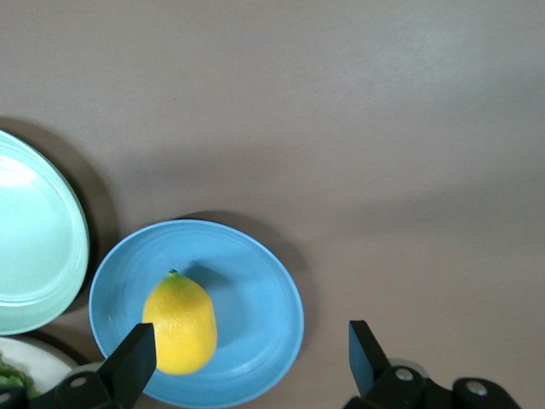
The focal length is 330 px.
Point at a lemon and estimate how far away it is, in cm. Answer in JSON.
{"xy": [179, 307], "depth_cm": 26.9}
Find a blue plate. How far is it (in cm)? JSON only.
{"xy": [252, 290], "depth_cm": 31.0}
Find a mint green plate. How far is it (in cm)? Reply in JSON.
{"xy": [44, 234], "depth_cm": 30.3}
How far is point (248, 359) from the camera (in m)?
0.33
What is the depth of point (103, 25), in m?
0.26
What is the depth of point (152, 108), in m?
0.28
